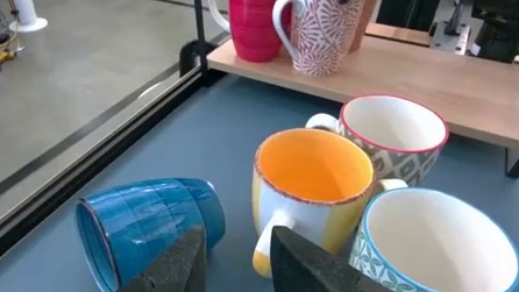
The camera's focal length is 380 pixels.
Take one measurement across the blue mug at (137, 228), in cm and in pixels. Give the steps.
True span ≈ 11.6 cm
Edges: (85, 250), (216, 198)
Span in pixels = √((216 - 85)² + (250 - 198)²) = 141 px
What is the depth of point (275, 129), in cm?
48.0
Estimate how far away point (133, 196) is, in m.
0.27
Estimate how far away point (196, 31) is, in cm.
306.2
